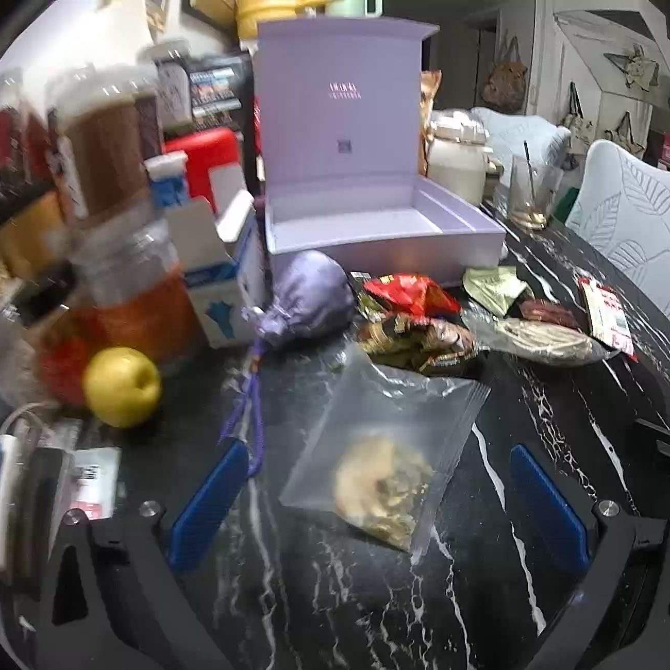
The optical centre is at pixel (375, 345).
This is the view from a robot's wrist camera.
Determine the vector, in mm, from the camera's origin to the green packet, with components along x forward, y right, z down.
(281, 109, -61)
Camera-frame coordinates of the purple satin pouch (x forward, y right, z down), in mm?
(214, -45, -34)
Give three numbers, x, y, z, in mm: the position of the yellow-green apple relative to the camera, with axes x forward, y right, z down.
(144, -152, 23)
